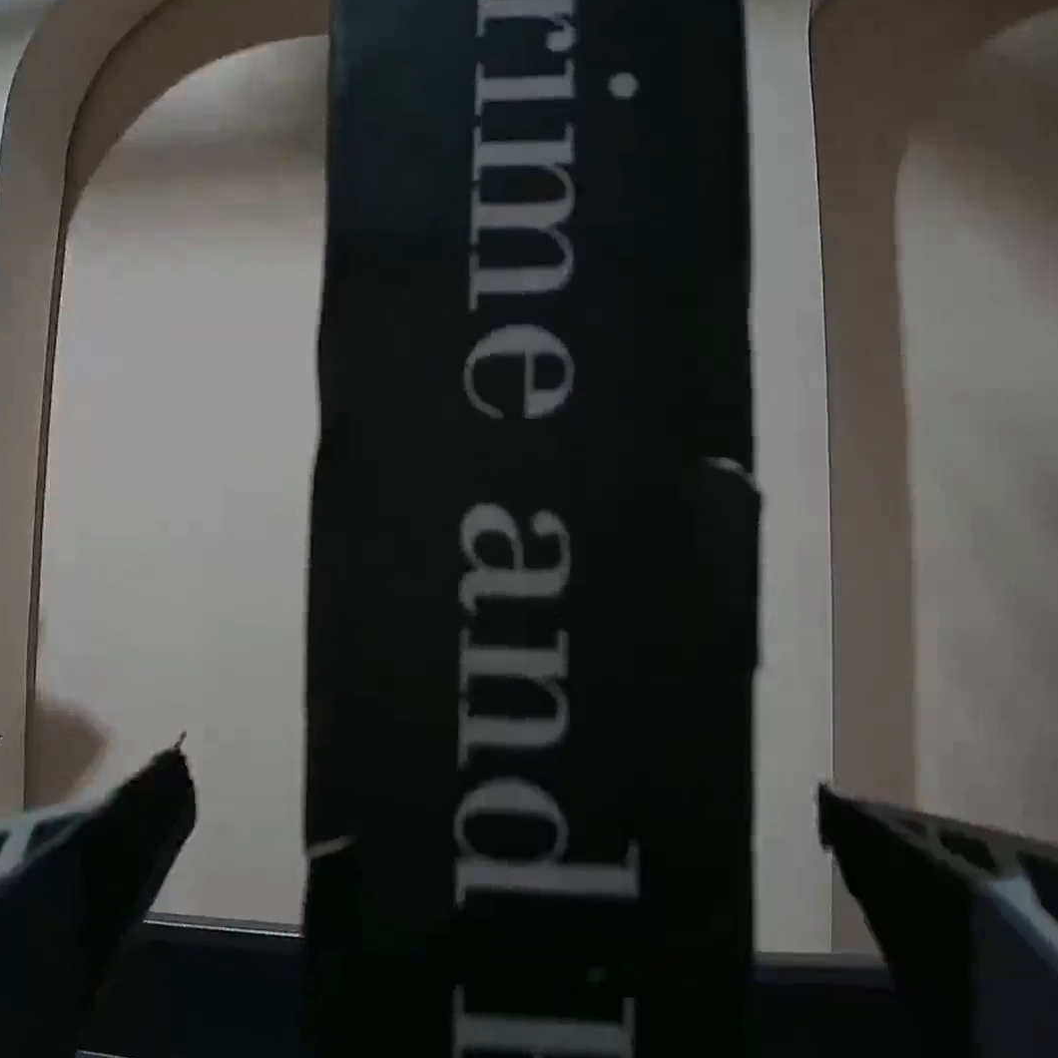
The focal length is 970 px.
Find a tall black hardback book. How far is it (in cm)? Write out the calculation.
Location: (535, 514)
Opposite edges: (309, 594), (755, 603)
Span in the image = √((755 - 309)² + (603 - 594)²) = 446 px
Real span ≈ 4.1 cm
Distance from the camera = focal length × real span / span in the image = 970 × 4.1 / 446 = 8.9 cm
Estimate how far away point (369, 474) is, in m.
0.09
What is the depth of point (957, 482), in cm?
145.4
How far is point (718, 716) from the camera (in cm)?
8.5
